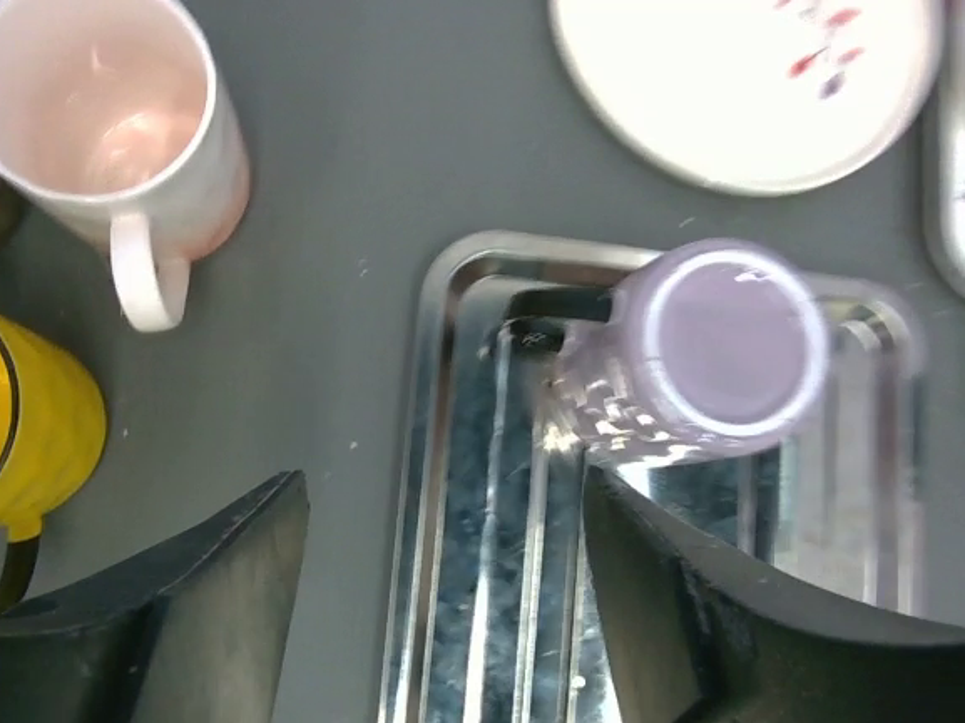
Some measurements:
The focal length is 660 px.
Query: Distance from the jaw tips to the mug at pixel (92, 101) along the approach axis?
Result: Along the tool axis, the mug at pixel (92, 101) sits beyond the tool tip by 7.3 inches.
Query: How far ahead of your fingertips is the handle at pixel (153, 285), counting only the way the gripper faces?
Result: The fingertips would draw even with the handle at pixel (153, 285) after a forward move of 3.9 inches.
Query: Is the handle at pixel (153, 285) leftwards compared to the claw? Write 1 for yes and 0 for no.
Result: 1
